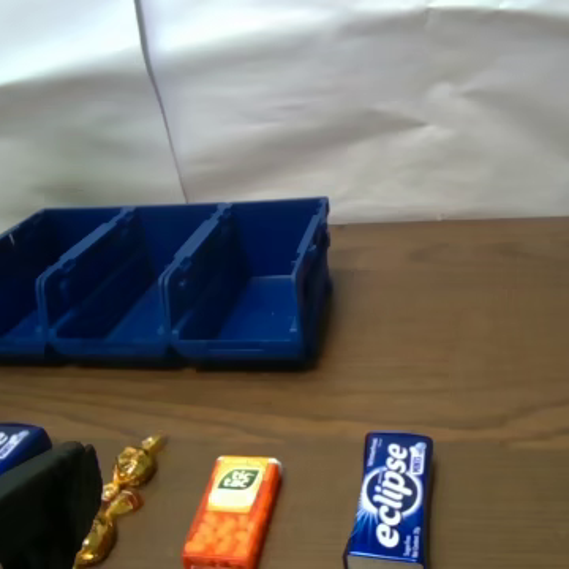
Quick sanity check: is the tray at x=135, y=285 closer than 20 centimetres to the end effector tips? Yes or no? no
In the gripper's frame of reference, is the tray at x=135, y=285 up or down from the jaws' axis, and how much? 15.7 centimetres down
